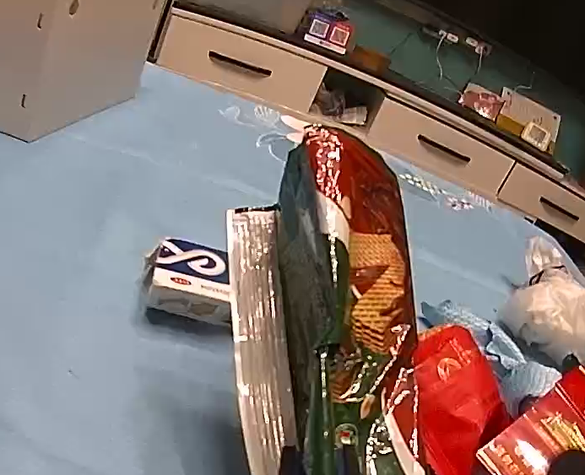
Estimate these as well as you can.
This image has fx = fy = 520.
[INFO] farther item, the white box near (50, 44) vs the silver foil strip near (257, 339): The white box
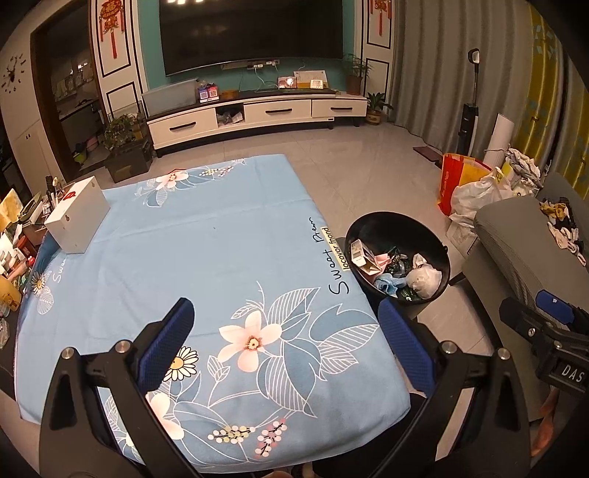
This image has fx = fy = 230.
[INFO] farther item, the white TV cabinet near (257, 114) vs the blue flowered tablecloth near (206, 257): The white TV cabinet
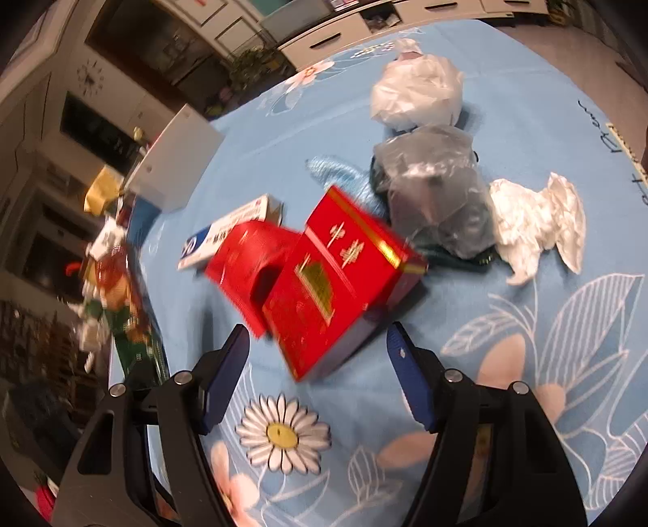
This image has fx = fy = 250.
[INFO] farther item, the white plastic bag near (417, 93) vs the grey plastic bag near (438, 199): The white plastic bag
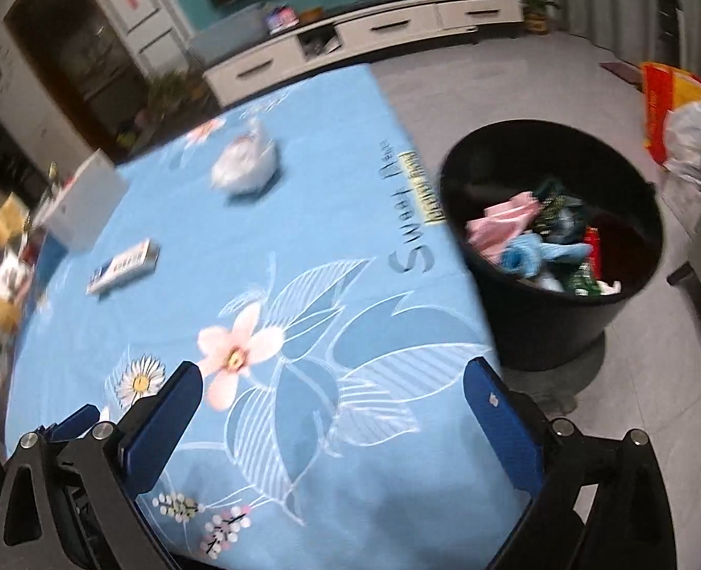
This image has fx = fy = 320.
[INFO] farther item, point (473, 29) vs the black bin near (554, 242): Point (473, 29)
